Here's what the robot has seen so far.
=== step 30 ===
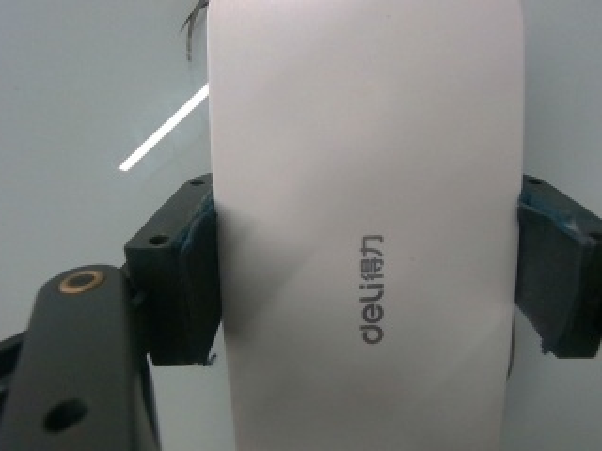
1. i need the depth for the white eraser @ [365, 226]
About 9.3 centimeters
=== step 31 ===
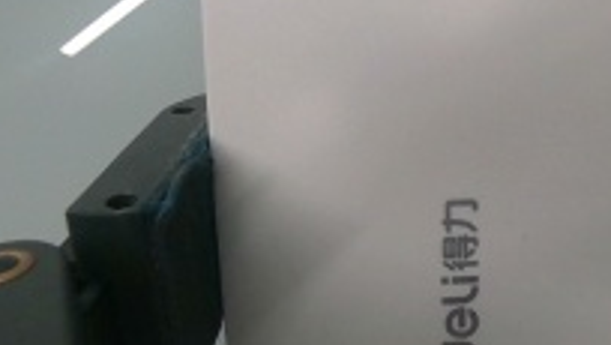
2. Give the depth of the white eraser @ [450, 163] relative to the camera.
About 9.1 centimeters
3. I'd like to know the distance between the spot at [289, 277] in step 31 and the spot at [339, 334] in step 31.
About 1.2 centimeters
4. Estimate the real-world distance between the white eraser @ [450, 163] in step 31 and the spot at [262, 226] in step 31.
About 2.9 centimeters
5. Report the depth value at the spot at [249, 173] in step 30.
About 9.4 centimeters
